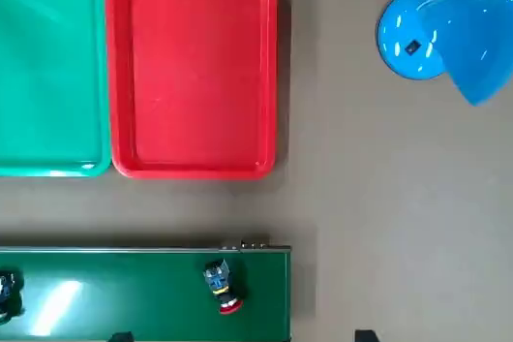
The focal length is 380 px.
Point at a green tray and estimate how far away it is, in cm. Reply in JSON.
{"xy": [87, 294], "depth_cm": 59.6}
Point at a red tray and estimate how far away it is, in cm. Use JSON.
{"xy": [193, 29], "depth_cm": 59.9}
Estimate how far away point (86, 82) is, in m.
0.613
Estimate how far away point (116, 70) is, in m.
0.584
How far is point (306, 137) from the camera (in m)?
0.626
